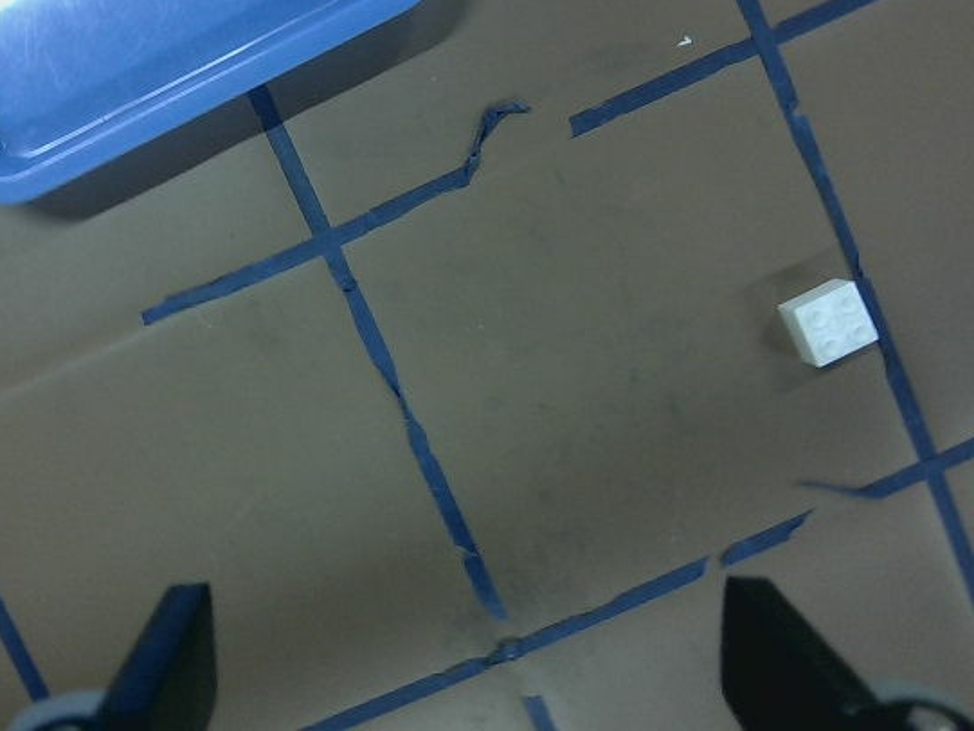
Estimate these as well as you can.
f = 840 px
Operator: Which way and how far, horizontally and vertically, to line the fingers up with the white block at pixel (827, 317) in centimeters?
Robot: 19.3 right, then 2.1 up
Operator: The blue tray at pixel (56, 15) is the target. How far do I shift sideways and vertically to align in centimeters?
Robot: 18.4 left, then 16.9 up
Operator: Would a 60 cm advance of the TCP along its approach vector fall short of the blue tray at pixel (56, 15)? Return a boolean.
Robot: false
Operator: How far should I advance the hand so its fingertips are level with the white block at pixel (827, 317) in centimeters? Just the number.
Robot: 25.0
